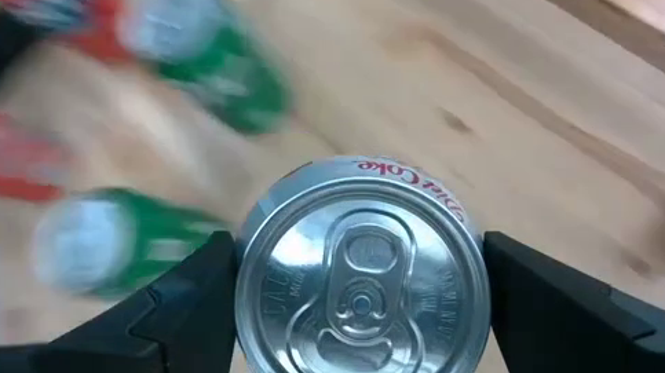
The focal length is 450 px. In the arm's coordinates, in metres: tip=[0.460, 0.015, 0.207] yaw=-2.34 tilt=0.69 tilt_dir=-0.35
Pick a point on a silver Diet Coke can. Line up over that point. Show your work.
Silver Diet Coke can: pixel (360, 296)
Going straight down, the gripper lands at: (374, 255)
Offset right in the image ≈ -0.001 m
Offset up in the image ≈ -0.009 m
Image right, in the arm's axes = (cos(yaw), sin(yaw)) = (cos(-2.34), sin(-2.34)) = (-0.696, -0.718)
Image up, in the arm's axes = (-sin(yaw), cos(yaw)) = (0.718, -0.696)
Move = offset right * image right + offset up * image up = -0.001 * (-0.696, -0.718) + (-0.009) * (0.718, -0.696) = (-0.006, 0.007) m
New position = tip + move = (0.460, 0.015) + (-0.006, 0.007) = (0.454, 0.022) m
Length of the move = sqrt((-0.006)^2 + 0.007^2) = 0.009 m
Lined up before moving (within 0.02 m)? 0.009 < 0.02, so yes
